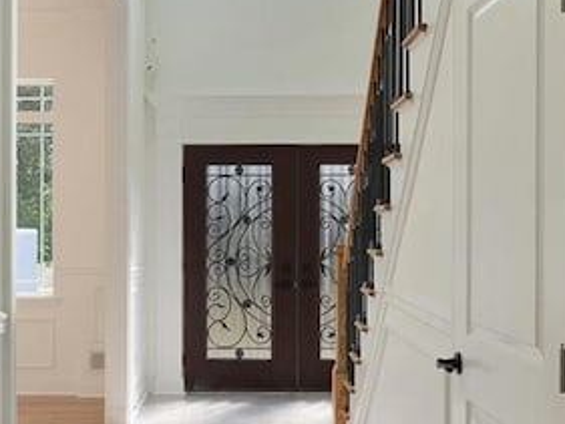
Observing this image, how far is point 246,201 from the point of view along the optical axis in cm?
704

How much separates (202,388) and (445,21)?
476 centimetres

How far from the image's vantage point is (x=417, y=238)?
3.26 meters

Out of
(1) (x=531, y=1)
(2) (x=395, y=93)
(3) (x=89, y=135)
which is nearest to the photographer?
(1) (x=531, y=1)

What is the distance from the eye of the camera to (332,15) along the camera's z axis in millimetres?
7123

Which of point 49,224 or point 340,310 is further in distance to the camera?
point 49,224

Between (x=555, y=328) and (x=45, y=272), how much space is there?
5730 millimetres

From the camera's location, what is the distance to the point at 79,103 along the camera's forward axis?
6763 mm

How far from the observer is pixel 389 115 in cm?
401

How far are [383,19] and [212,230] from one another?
3.37 meters

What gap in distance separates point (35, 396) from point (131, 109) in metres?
2.49

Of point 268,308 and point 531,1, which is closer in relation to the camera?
point 531,1

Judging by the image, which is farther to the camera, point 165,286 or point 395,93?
point 165,286

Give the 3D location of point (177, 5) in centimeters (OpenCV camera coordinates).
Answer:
(-87, -171, 707)

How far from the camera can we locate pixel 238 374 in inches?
275

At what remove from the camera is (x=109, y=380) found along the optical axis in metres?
5.66

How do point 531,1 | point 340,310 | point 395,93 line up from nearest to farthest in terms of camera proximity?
point 531,1
point 395,93
point 340,310

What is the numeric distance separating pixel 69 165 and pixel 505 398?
5208 millimetres

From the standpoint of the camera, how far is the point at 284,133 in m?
7.03

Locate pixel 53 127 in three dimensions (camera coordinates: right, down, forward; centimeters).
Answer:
(-184, -68, 679)

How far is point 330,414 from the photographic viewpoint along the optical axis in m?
6.08

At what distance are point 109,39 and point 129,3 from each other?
1.18 ft

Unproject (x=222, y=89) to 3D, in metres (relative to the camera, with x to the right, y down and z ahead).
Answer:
(-0.50, -1.01, 7.04)
